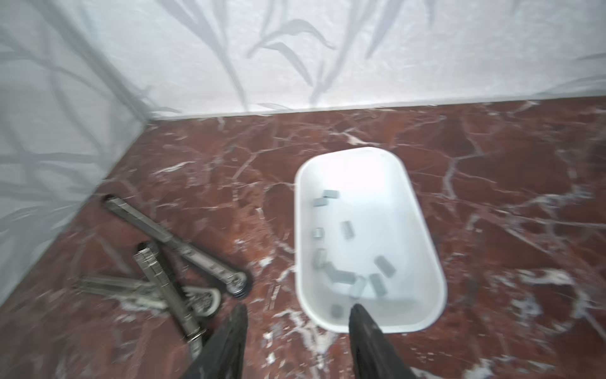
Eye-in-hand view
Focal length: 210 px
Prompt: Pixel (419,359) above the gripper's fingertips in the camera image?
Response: no

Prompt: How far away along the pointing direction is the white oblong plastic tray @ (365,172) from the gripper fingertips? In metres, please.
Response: 0.288 metres

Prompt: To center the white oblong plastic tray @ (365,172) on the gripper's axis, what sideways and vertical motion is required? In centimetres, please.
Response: right by 12.8 centimetres, down by 5.6 centimetres

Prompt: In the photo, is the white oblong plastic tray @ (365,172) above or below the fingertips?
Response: above

